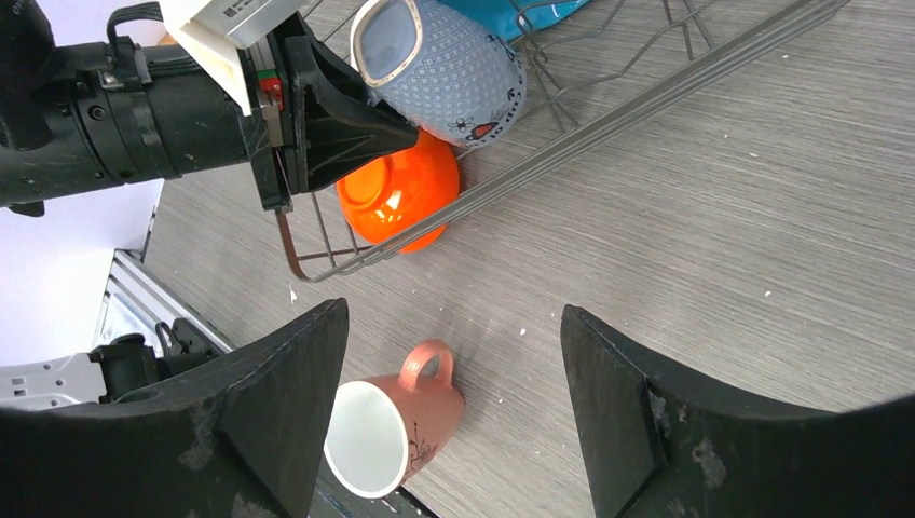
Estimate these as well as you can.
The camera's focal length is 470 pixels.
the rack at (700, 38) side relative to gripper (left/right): Right.
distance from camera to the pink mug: 32cm.
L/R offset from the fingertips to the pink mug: Left by 4cm.
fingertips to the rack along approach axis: 24cm.
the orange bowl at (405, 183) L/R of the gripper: Left.
